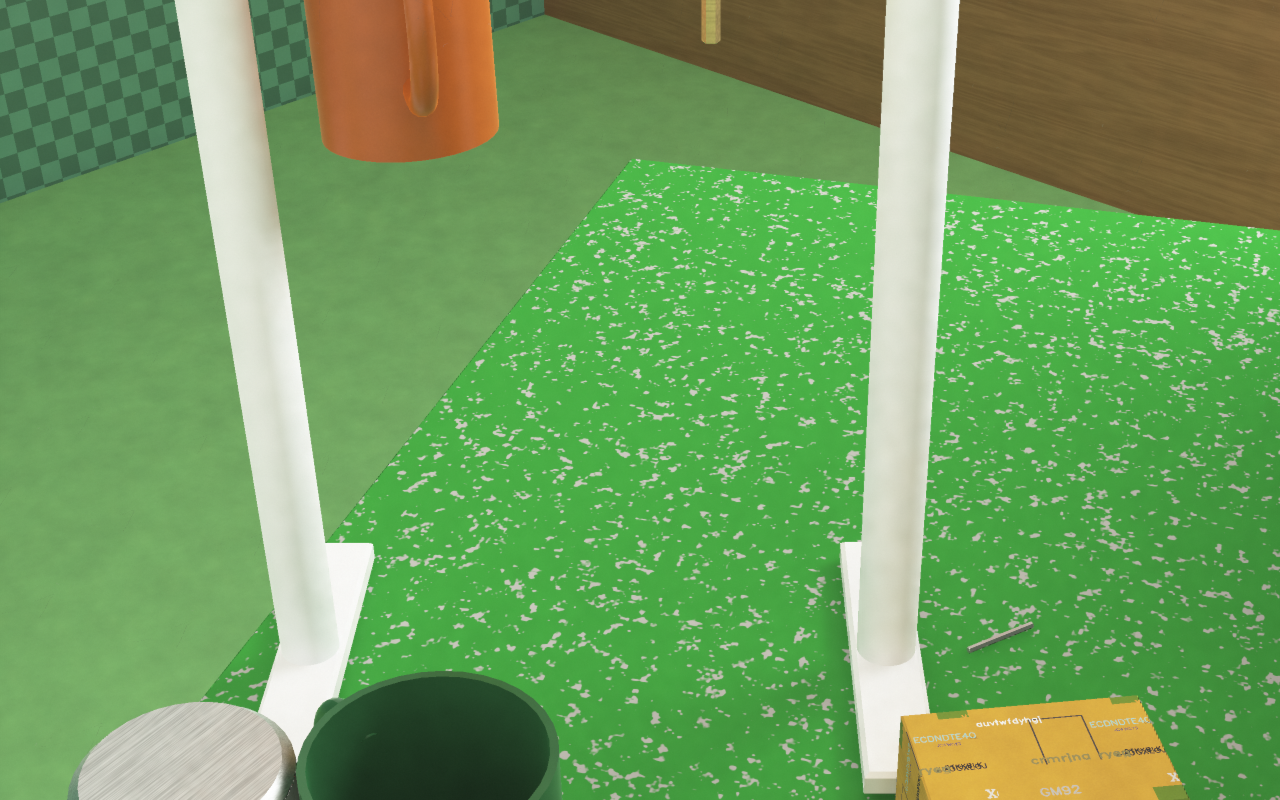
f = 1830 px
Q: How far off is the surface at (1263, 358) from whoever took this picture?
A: 1024 mm.
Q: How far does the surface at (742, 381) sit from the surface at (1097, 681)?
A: 296 mm.
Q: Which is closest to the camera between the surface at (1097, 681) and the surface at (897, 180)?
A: The surface at (897, 180).
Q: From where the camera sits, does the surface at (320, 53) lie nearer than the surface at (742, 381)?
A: Yes.
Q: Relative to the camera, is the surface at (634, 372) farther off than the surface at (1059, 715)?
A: Yes.
